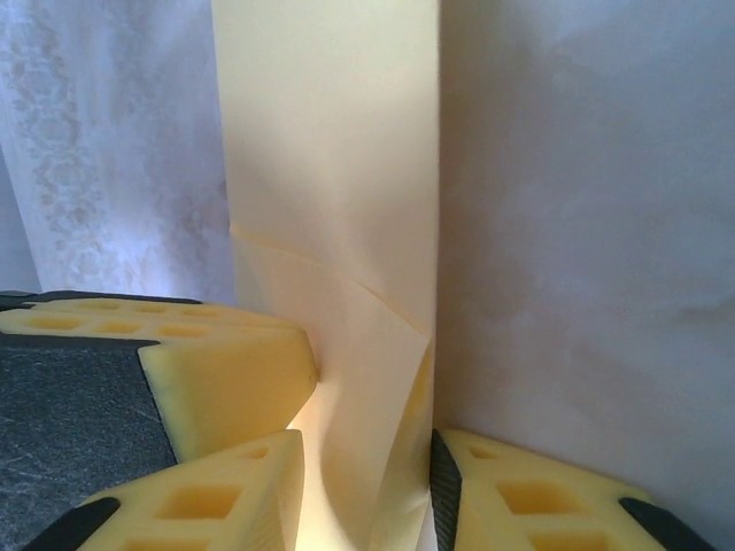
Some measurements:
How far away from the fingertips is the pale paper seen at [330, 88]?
Looks like 7.4 cm.
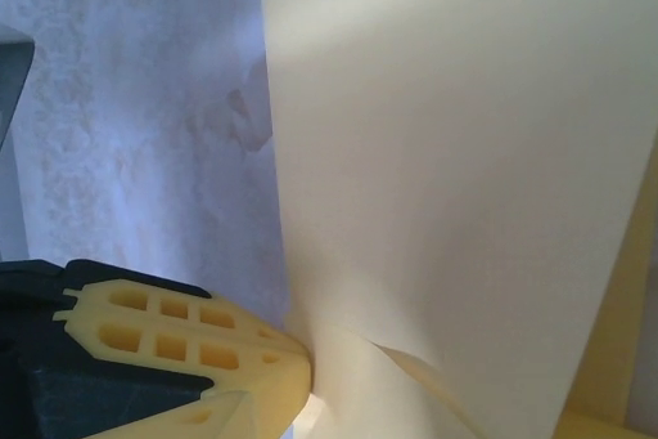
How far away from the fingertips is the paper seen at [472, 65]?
Looks like 6.7 cm.
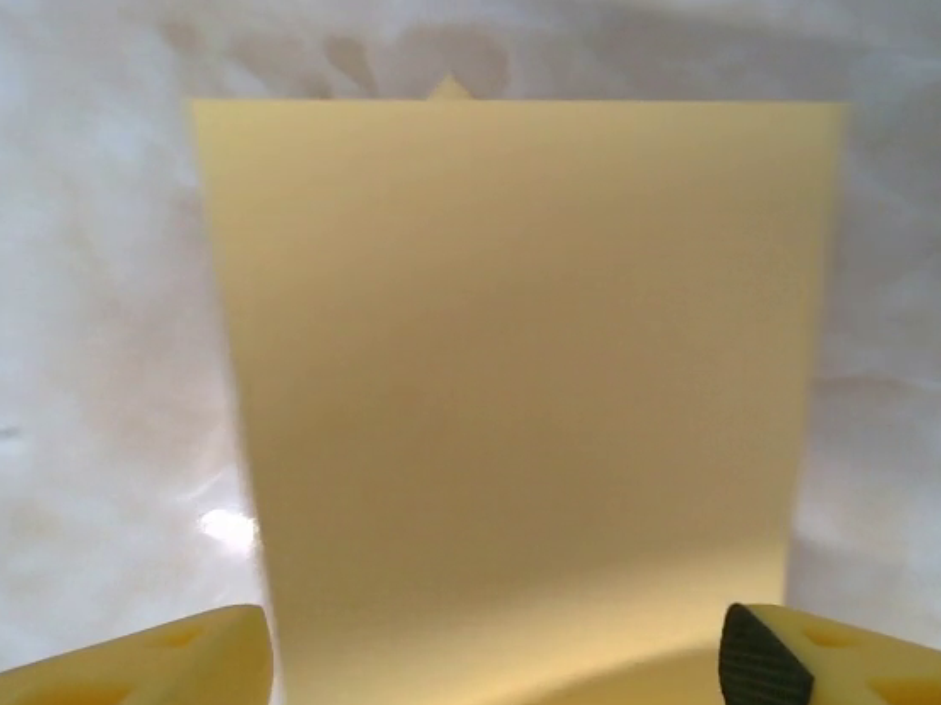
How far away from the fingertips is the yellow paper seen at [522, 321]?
Looks like 7.1 cm.
